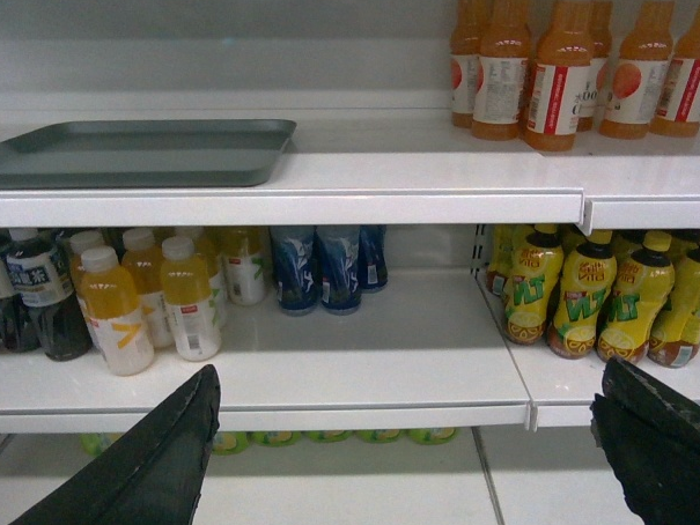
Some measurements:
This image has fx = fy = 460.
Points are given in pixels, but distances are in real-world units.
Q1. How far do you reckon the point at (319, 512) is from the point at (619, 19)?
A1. Roughly 91.8 centimetres

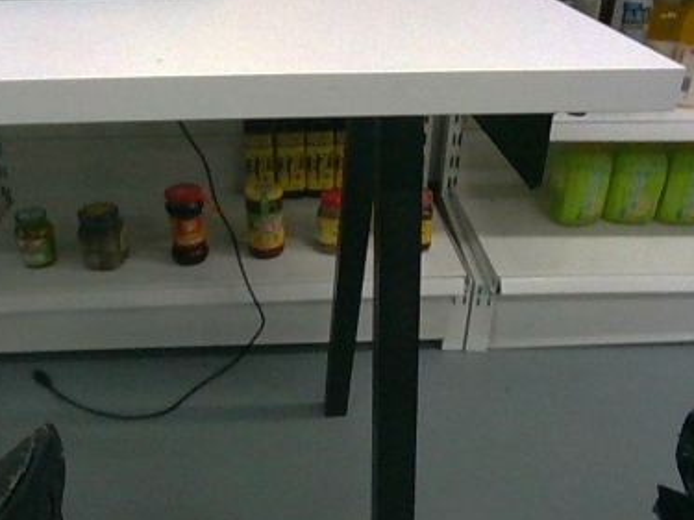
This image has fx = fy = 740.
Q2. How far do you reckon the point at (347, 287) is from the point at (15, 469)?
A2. Roughly 94.2 centimetres

